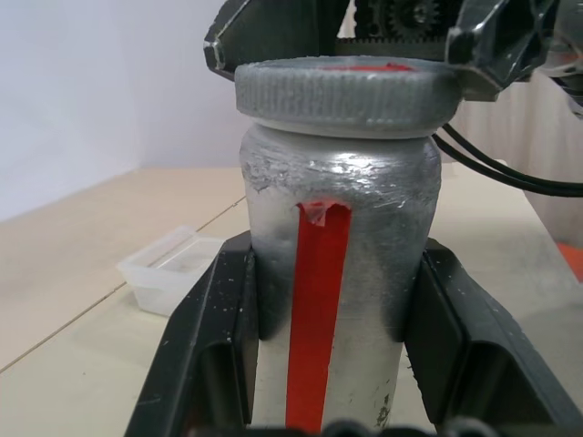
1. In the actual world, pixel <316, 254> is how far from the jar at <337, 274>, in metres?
From pixel <316, 254> to the jar at <337, 274> it is 0.006 m.
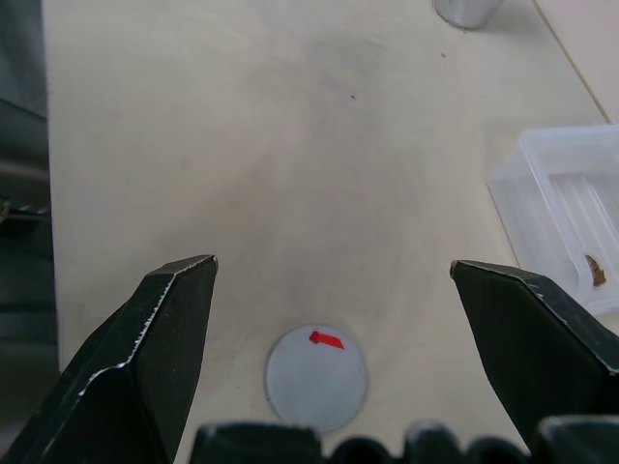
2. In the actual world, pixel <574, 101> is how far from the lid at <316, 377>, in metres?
From pixel <574, 101> to the lid at <316, 377> it is 0.313 m.
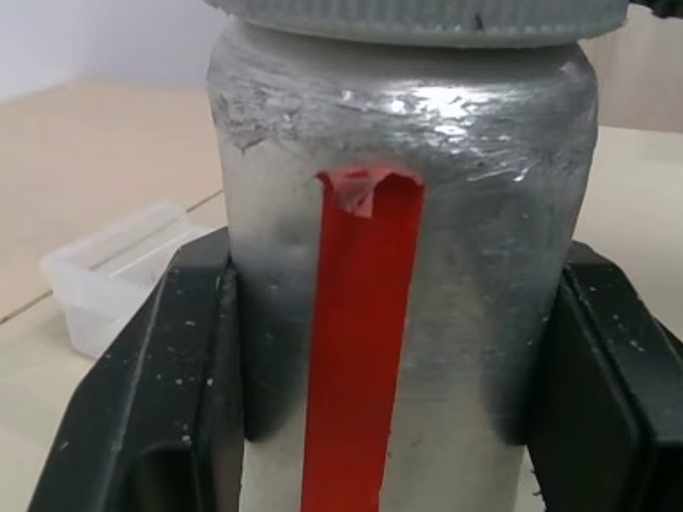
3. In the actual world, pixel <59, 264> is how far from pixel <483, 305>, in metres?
From pixel <59, 264> to pixel <483, 305> it is 0.257 m.
